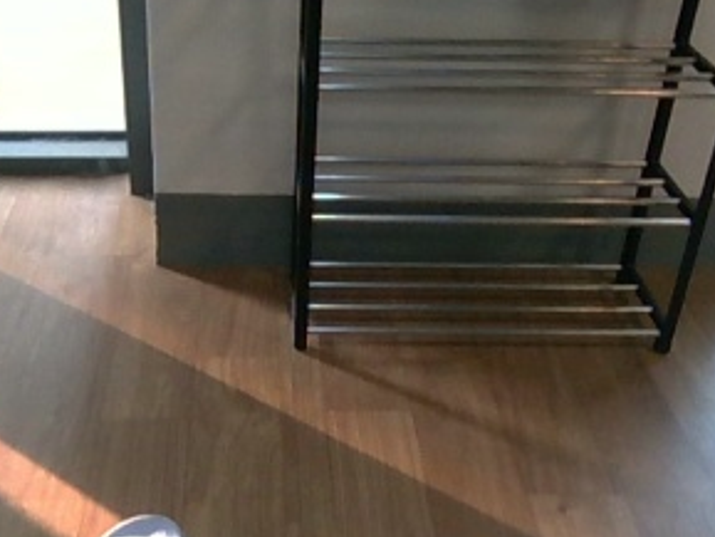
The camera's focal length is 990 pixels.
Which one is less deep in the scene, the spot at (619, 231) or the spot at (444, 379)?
The spot at (444, 379)
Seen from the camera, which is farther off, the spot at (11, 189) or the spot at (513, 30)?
The spot at (11, 189)
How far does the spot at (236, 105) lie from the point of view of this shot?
Roughly 4.1ft
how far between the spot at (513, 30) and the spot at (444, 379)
Roughly 1.5ft
